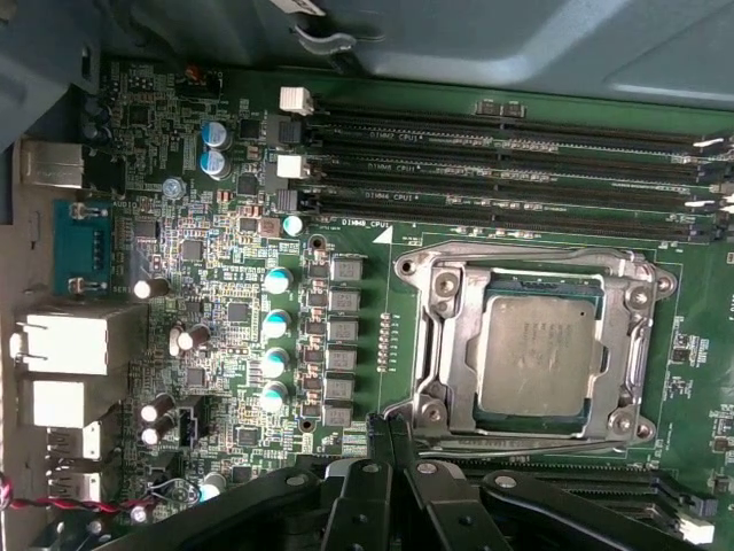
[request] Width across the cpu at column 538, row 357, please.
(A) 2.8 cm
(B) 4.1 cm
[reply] (B) 4.1 cm
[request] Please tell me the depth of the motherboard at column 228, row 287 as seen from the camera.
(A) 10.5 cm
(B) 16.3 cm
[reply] (B) 16.3 cm
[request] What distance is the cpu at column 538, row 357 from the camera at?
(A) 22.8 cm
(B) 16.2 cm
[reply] (B) 16.2 cm
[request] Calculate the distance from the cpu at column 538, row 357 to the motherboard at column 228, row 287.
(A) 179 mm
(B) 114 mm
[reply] (B) 114 mm
